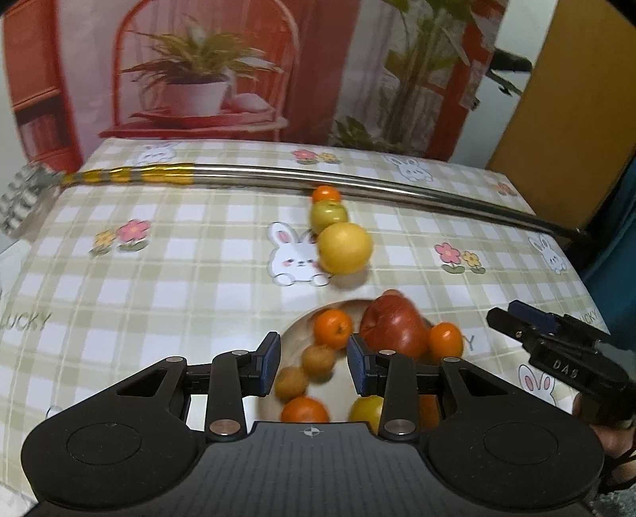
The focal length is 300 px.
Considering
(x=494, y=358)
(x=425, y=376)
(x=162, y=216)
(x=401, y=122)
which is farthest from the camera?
(x=401, y=122)

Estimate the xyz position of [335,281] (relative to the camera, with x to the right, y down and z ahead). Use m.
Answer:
(0.025, 0.015, 0.316)

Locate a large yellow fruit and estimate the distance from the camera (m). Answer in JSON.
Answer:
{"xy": [344, 247], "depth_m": 0.289}

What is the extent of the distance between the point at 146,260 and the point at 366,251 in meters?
0.238

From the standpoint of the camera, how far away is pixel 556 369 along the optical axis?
13.5cm

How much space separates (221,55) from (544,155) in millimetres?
772

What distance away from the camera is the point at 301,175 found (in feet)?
1.280

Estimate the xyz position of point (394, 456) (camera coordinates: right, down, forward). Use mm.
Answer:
(16, 38, 49)

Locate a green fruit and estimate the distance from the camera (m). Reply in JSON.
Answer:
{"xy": [328, 213], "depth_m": 0.326}

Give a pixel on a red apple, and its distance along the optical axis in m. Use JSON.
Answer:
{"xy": [391, 326], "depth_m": 0.221}

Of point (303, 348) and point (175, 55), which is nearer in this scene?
point (303, 348)

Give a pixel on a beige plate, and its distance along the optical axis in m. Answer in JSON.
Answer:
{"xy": [292, 332], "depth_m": 0.243}

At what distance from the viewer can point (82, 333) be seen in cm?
22.0

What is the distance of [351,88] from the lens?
61.0 centimetres

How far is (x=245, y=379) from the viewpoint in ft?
0.311

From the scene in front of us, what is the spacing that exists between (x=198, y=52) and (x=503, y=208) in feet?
2.229

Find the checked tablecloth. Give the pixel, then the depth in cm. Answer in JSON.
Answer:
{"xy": [159, 278], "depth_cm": 27.8}

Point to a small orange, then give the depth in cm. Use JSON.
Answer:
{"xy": [325, 194], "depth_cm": 36.5}

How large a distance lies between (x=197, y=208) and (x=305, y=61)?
1.453ft

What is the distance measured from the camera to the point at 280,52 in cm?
51.2

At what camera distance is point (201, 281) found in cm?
28.7

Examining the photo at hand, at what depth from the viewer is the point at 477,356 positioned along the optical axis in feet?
0.919

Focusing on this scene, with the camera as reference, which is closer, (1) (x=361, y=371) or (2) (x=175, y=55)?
(1) (x=361, y=371)
